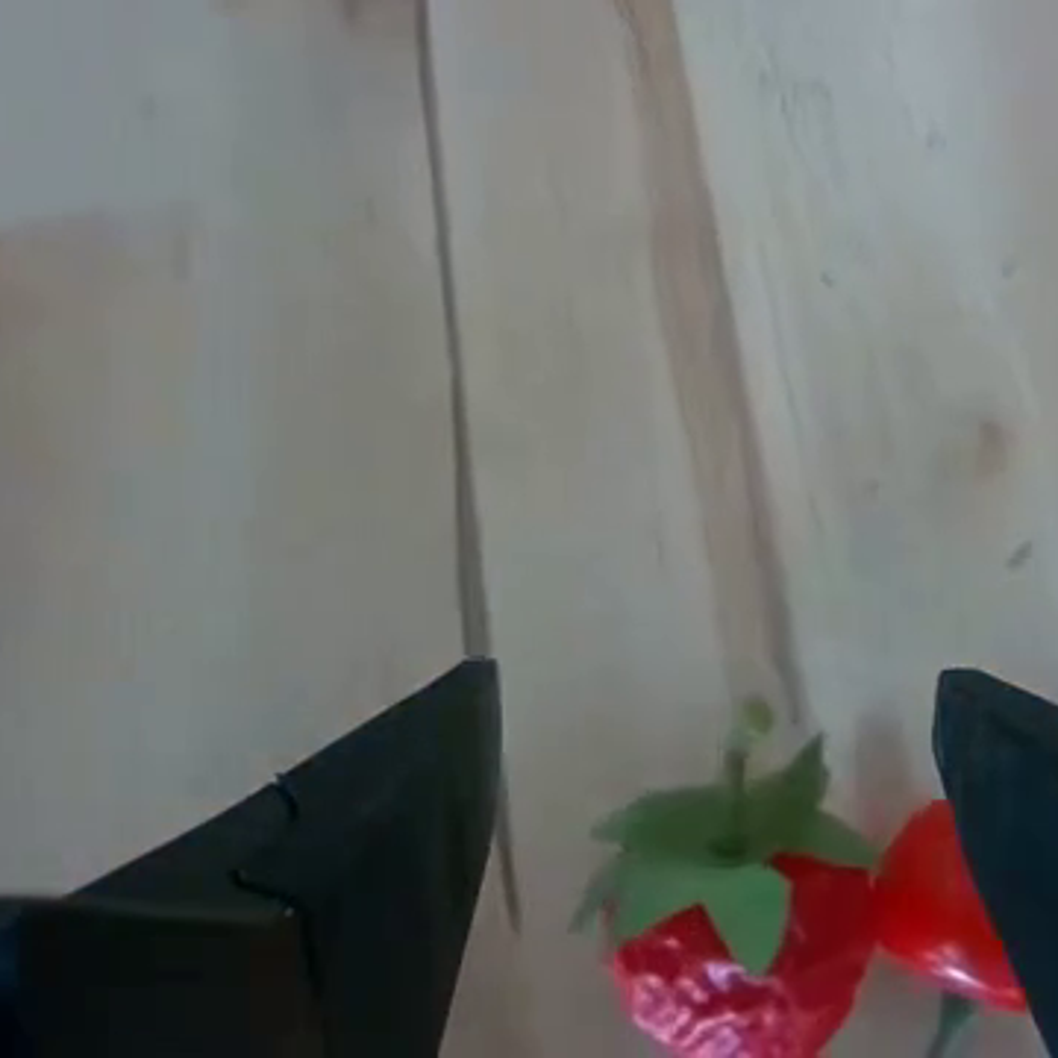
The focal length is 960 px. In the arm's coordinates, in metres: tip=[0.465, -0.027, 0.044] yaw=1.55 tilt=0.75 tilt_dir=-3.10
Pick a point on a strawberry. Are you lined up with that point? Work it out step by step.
Strawberry: at (721, 912)
Going straight down, the gripper lands at: (718, 740)
Error right in the image: about -0.001 m
Error up in the image: about -0.022 m
Image right, in the arm's axes = (cos(yaw), sin(yaw)) = (cos(1.55), sin(1.55)) = (0.021, 1.000)
Image up, in the arm's axes = (-sin(yaw), cos(yaw)) = (-1.000, 0.021)
Move = error right * image right + error up * image up = -0.001 * (0.021, 1.000) + (-0.022) * (-1.000, 0.021) = (0.022, -0.001) m
Target = tip + move = (0.465, -0.027) + (0.022, -0.001) = (0.487, -0.028) m
Length of the move = sqrt(0.022^2 + (-0.001)^2) = 0.022 m
Lined up (within 0.02 m)? 0.022 >= 0.02, so no
